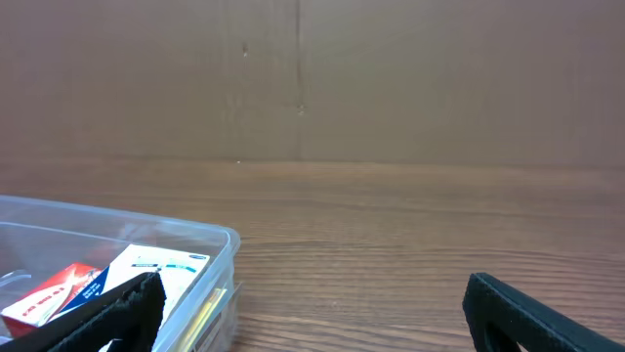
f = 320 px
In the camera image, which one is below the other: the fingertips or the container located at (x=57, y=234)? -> the fingertips
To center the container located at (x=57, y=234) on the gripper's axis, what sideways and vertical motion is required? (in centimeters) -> 27.2 cm left, then 12.7 cm down
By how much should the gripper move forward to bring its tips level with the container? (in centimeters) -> 20.6 cm
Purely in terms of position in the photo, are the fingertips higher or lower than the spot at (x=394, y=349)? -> higher
